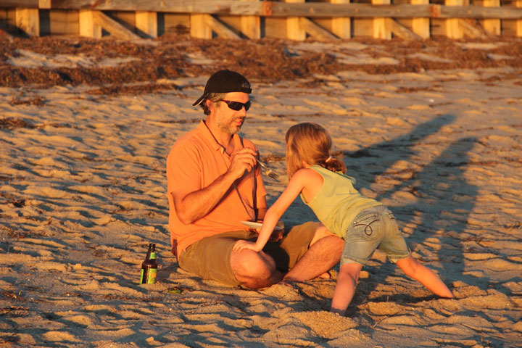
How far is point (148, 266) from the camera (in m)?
8.664
